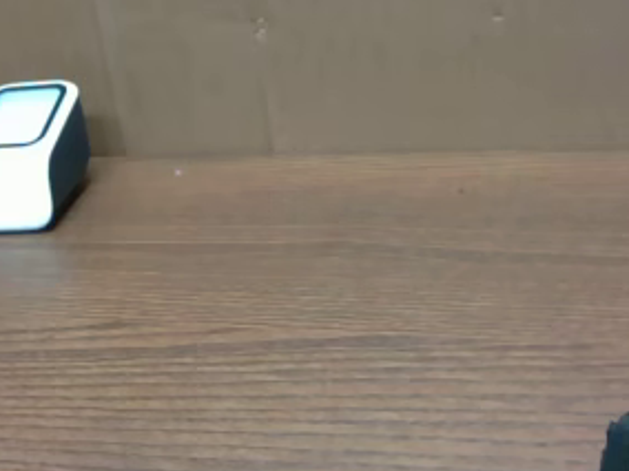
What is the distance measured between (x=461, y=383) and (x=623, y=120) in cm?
32.0

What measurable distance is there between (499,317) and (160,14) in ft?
1.268

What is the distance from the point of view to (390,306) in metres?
0.435

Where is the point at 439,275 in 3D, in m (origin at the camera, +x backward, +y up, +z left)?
(-0.459, -0.024, -0.077)

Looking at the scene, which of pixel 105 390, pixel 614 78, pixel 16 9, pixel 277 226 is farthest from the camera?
pixel 16 9

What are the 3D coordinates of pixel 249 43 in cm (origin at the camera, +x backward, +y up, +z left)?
(-60.6, 16.6, 5.6)

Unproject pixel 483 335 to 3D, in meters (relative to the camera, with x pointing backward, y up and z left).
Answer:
(-0.406, -0.054, -0.092)

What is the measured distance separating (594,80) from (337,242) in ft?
0.821

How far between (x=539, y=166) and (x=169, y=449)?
0.376 meters

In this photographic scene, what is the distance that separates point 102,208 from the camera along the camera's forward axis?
1.910 ft

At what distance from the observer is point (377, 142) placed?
631mm

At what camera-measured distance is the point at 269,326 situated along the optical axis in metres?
0.429

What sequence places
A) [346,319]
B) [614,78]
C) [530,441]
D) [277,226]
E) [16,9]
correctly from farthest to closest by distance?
[16,9]
[614,78]
[277,226]
[346,319]
[530,441]

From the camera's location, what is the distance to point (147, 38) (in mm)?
620

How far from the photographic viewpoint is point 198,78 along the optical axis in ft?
2.070

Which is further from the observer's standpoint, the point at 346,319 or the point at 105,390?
the point at 346,319

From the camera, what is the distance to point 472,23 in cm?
56.7

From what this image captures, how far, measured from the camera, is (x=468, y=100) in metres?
0.599

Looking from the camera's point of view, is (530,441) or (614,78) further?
(614,78)

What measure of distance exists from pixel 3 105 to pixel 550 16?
0.450m

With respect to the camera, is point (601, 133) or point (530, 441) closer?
point (530, 441)

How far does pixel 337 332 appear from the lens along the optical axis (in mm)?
417

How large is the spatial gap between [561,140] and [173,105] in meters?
0.338
